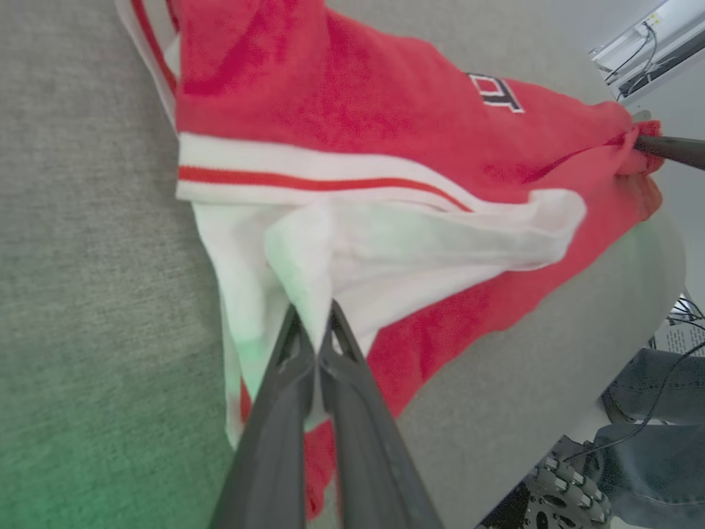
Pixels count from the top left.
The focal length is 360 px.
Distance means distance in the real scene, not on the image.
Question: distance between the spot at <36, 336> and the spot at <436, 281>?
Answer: Roughly 14.2 centimetres.

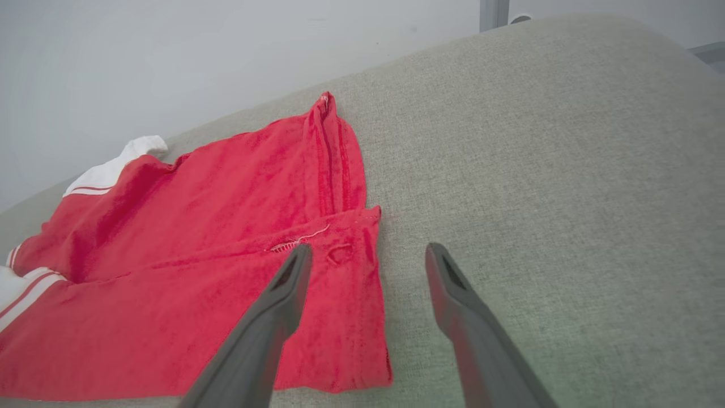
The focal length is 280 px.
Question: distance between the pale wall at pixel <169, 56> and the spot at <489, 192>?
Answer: Roughly 54.8 centimetres.

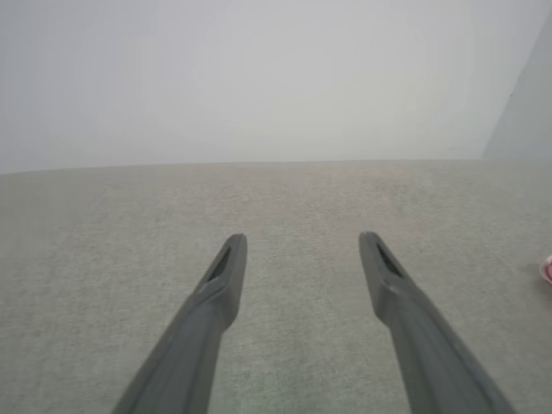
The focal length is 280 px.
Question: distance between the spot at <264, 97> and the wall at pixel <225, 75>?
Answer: Roughly 7.7 centimetres.

